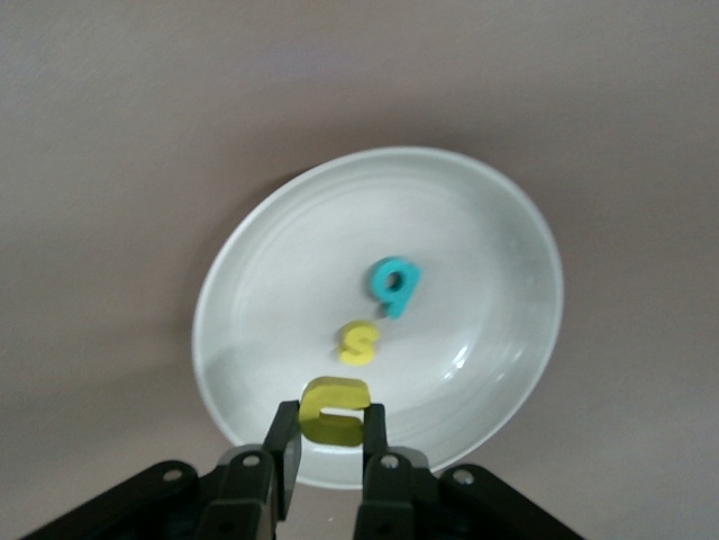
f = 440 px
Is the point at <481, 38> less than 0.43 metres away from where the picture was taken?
yes
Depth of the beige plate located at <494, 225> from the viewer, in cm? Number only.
23.3
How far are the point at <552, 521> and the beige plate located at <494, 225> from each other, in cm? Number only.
16.3
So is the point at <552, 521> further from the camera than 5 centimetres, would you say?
yes
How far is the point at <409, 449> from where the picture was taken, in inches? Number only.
6.3
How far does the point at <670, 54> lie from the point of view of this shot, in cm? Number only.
23.5
